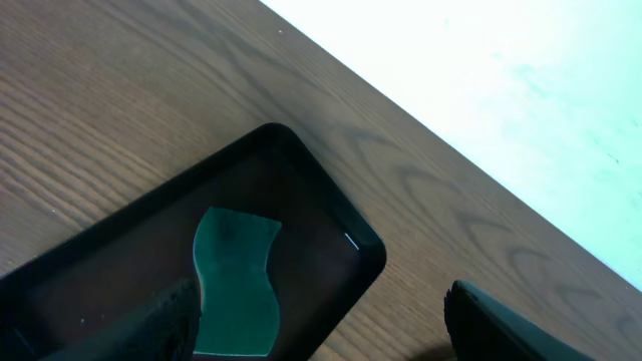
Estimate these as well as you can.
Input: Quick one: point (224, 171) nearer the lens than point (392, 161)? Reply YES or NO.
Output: YES.
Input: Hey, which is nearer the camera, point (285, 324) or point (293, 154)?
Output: Point (285, 324).
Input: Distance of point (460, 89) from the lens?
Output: Around 16.2 inches.
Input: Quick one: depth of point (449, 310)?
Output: Around 3.7 inches.
